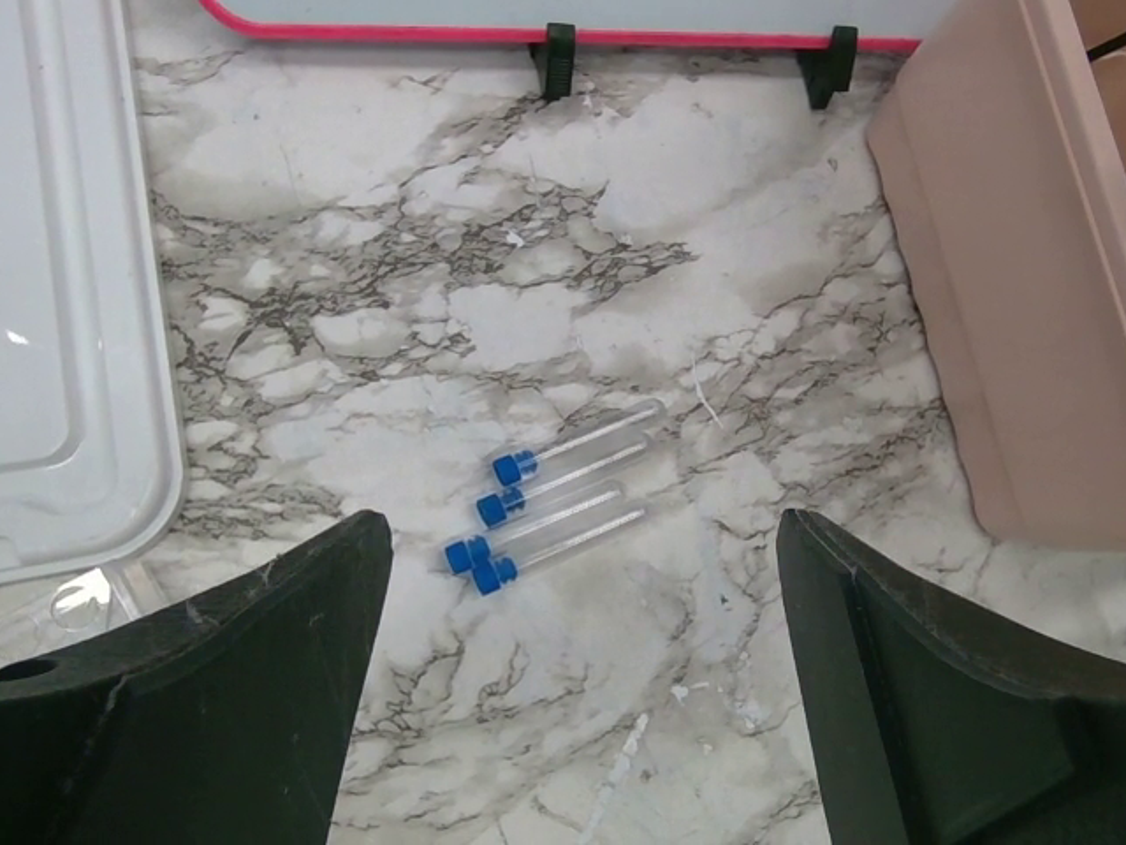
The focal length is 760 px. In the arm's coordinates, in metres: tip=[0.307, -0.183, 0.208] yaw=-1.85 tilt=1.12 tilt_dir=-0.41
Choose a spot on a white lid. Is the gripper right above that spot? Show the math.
White lid: pixel (23, 409)
Going straight down, the gripper lands at: (489, 572)
Offset right in the picture: about -0.175 m
Offset up in the picture: about 0.057 m
Picture right, in the arm's axes = (cos(yaw), sin(yaw)) = (cos(-1.85), sin(-1.85)) = (-0.276, -0.961)
Picture up, in the arm's axes = (-sin(yaw), cos(yaw)) = (0.961, -0.276)
Move = offset right * picture right + offset up * picture up = -0.175 * (-0.276, -0.961) + 0.057 * (0.961, -0.276) = (0.103, 0.152) m
Goal = tip + move = (0.307, -0.183) + (0.103, 0.152) = (0.410, -0.031) m
Length of the move = sqrt(0.103^2 + 0.152^2) = 0.184 m
Lined up (within 0.02 m)? 0.184 >= 0.02, so no
